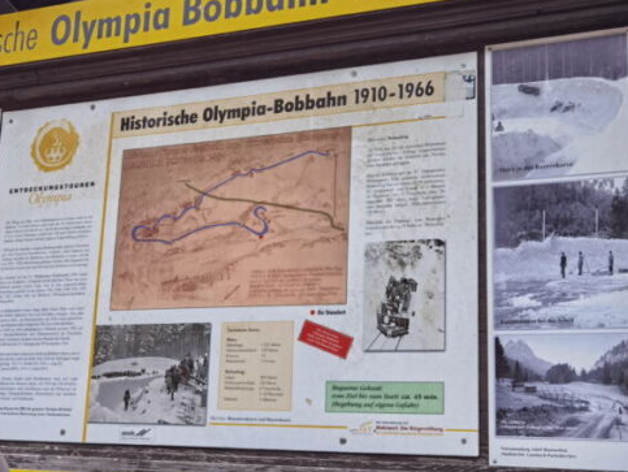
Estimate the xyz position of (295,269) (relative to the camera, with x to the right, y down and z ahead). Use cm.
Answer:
(-6, 11, 323)

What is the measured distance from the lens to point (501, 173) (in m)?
3.08

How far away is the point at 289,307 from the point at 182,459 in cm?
60

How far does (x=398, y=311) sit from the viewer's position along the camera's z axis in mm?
3072

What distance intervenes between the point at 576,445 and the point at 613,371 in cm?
23

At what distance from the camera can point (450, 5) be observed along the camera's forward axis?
324cm

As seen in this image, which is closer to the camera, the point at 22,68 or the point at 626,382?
the point at 626,382

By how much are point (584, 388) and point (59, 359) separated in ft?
5.75

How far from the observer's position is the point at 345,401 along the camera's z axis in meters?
3.05

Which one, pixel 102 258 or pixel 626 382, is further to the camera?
pixel 102 258

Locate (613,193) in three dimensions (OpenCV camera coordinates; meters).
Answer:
(0.86, -0.12, 2.98)

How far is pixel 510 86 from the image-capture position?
3170mm

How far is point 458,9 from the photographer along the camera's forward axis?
3.25 metres

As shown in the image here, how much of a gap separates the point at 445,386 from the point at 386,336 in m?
0.23

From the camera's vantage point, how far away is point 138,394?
3.29 meters

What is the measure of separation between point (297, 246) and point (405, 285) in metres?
0.39

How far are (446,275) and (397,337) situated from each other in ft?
0.79

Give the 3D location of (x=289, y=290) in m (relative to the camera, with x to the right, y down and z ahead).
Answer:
(-0.08, 0.18, 3.22)

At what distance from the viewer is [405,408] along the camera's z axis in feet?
9.80

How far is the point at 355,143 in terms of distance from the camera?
10.8 feet

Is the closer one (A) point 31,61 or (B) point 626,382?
(B) point 626,382
